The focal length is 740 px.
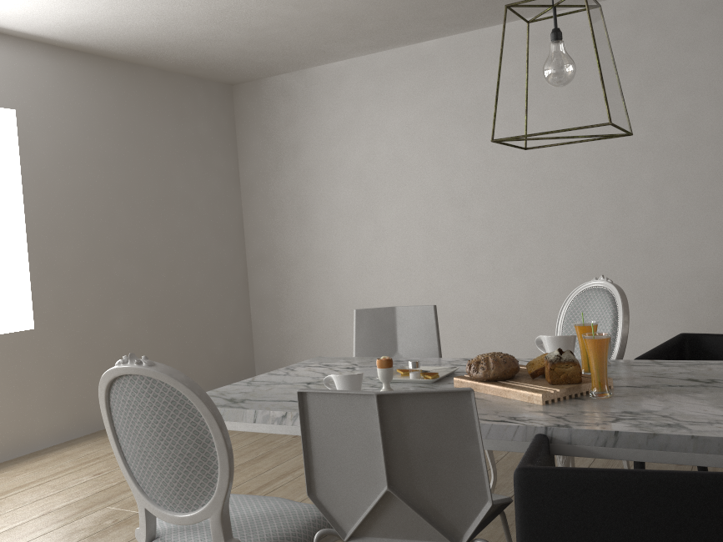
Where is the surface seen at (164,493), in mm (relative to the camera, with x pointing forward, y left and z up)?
(1671, 445, -503)

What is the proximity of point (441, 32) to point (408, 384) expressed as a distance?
10.7 ft

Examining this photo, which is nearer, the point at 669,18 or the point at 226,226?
the point at 669,18

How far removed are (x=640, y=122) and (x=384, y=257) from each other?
1906 mm

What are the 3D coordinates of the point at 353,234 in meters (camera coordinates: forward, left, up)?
(5.44, 0.06, 0.27)

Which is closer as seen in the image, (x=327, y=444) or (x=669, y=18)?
(x=327, y=444)

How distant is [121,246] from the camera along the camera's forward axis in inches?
189

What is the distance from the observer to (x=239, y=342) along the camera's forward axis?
5817 mm

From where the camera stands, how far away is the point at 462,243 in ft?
16.5

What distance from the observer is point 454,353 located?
512 cm

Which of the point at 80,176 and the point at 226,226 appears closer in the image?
the point at 80,176

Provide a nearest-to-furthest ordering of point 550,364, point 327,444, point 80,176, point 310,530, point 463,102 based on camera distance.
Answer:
point 327,444 < point 310,530 < point 550,364 < point 80,176 < point 463,102

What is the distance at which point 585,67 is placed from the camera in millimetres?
4569

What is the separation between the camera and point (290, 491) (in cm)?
315

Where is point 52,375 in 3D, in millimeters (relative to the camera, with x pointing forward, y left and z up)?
(4292, 1811, -613)

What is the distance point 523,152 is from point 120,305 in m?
2.79

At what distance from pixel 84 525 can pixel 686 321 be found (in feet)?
11.2

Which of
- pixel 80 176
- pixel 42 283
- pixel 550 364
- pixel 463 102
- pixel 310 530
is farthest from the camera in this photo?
pixel 463 102

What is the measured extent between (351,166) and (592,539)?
430 cm

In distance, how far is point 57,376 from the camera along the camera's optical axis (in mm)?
4326

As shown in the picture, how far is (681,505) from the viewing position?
1282mm

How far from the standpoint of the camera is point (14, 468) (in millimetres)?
3833

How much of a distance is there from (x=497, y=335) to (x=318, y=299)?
1414mm
